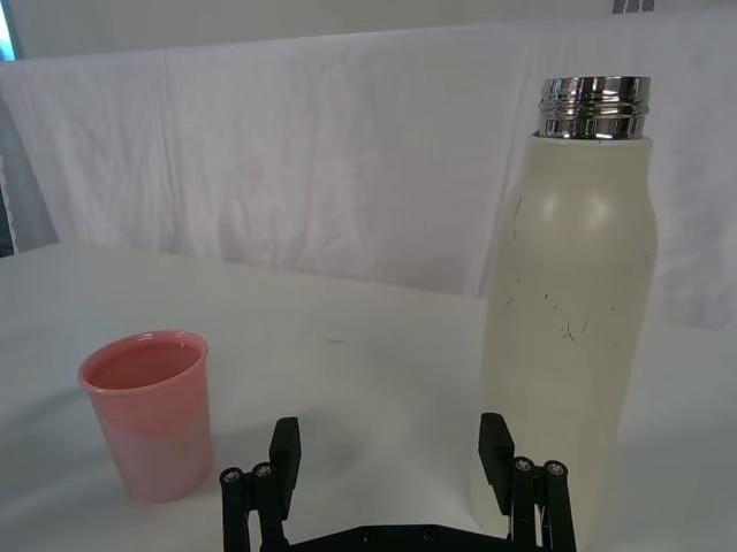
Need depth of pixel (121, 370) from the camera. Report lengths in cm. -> Approximately 27.1 cm
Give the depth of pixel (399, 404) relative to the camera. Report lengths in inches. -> Approximately 13.8 in
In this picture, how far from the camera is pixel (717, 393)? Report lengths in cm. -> Approximately 35.5 cm
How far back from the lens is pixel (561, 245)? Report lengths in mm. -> Approximately 172 mm
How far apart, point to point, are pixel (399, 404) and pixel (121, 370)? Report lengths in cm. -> Approximately 19.4 cm
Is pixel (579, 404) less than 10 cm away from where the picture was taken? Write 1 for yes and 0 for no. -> 0
